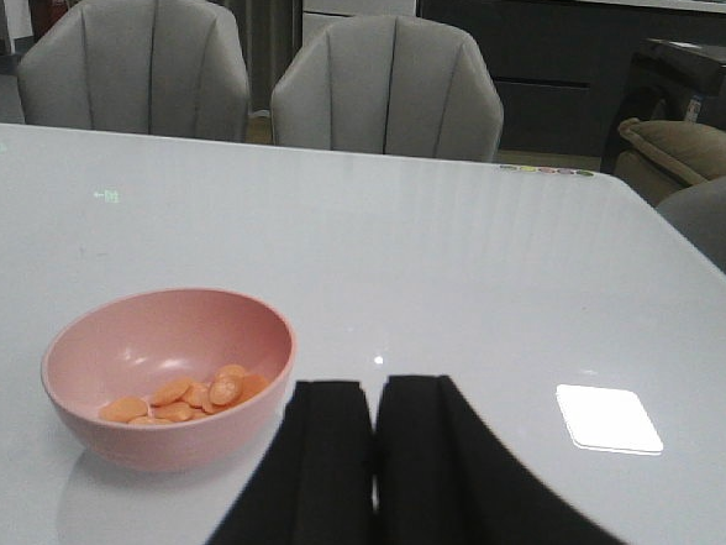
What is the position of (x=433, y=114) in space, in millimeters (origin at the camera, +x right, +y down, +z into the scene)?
(145, -324, 1241)

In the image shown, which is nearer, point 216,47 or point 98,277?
point 98,277

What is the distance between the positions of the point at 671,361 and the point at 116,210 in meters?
0.545

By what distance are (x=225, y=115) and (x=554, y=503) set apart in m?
1.247

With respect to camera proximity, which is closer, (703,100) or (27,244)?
(27,244)

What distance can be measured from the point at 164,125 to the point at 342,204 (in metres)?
0.778

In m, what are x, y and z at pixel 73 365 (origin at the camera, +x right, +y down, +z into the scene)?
(-0.161, 0.051, 0.341)

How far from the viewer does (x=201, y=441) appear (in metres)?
0.300

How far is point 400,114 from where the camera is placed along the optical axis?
126.6 centimetres

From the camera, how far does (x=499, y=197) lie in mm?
763

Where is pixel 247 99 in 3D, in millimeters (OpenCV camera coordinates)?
(-233, -349, 1220)

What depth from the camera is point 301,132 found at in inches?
47.96

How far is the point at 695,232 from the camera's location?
69.5 cm

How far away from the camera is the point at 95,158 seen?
79.4 centimetres

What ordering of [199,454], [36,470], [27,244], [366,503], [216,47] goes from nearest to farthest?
[366,503] → [199,454] → [36,470] → [27,244] → [216,47]

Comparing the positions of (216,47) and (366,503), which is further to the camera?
(216,47)

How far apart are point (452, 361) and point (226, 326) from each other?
0.542 ft

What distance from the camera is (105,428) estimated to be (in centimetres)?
29.1

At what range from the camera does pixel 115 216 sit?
2.087 feet

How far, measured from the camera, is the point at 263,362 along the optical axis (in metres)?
0.389

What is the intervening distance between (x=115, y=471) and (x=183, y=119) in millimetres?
1092

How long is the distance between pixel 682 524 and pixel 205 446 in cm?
25.5

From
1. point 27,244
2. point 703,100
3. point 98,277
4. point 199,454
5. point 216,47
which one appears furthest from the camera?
point 703,100
